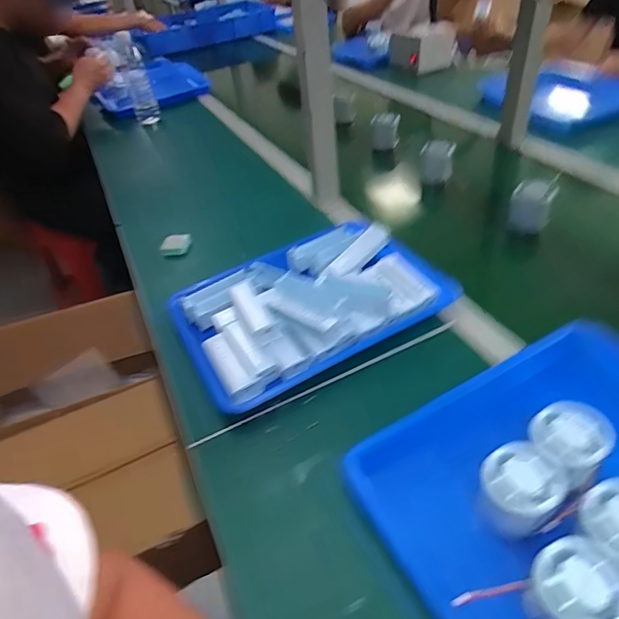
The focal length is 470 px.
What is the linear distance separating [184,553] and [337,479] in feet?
1.32

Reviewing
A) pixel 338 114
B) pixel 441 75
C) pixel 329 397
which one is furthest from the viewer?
pixel 441 75

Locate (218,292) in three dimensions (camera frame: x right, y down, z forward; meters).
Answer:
(-0.127, -0.023, 0.650)

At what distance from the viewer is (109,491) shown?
816 mm

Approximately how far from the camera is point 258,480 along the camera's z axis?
474mm

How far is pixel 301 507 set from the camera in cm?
44.1

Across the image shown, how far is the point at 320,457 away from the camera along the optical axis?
0.48 m

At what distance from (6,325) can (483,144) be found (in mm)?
1735

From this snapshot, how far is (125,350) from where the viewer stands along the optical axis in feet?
4.40

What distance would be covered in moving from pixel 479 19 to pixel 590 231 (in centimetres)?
85.3

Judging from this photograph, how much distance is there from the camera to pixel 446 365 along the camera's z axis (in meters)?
0.57

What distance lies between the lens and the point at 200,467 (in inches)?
19.59

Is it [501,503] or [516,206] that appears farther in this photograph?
[516,206]

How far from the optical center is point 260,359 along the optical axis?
57.5cm

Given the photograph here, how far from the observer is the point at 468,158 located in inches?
72.62

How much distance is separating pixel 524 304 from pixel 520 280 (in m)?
0.08

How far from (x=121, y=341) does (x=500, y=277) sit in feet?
3.69

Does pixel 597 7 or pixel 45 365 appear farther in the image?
pixel 597 7

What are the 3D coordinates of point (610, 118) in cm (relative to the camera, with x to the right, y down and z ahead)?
(69.2, -44.0, 107.1)

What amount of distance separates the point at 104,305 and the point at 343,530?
3.532 ft

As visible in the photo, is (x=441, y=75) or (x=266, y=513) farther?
(x=441, y=75)

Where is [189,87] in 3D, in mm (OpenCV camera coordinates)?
(-402, -741, 1556)

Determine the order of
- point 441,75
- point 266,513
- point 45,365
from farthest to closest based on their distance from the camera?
1. point 441,75
2. point 45,365
3. point 266,513
